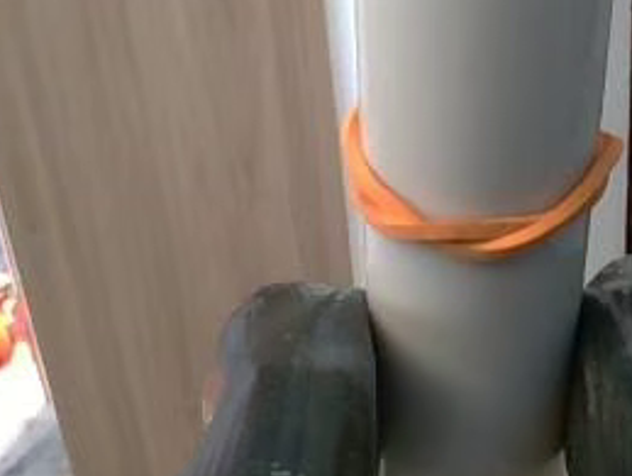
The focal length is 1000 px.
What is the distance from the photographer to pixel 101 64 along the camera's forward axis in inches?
50.39

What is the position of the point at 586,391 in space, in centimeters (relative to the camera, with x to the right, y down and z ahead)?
(2.3, 1.3, 8.1)

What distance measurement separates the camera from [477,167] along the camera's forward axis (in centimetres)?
7.7

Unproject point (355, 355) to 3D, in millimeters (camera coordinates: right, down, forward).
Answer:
(3, 10, 83)

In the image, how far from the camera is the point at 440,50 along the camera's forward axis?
0.07m

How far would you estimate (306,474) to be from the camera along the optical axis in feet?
0.22

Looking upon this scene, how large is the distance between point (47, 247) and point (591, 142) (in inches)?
51.04

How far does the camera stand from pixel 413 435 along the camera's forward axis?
3.68 inches

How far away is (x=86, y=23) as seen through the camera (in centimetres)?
125.9

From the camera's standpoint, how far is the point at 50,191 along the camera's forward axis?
1.30 m

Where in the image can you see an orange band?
(481, 238)

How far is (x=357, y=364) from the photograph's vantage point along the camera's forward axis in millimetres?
82
